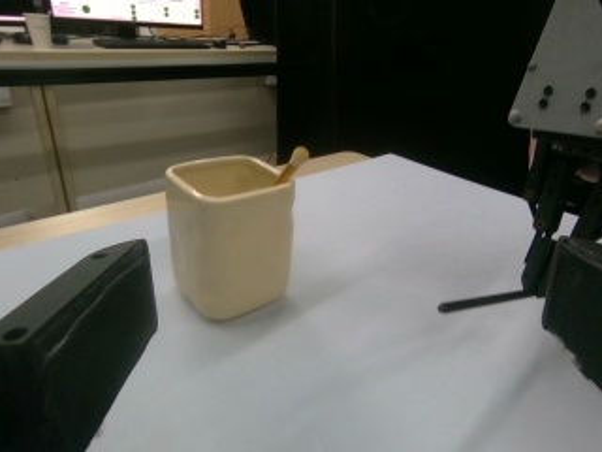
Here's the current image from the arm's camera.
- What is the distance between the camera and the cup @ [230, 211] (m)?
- Its depth is about 0.279 m.
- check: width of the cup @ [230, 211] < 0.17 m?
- Yes
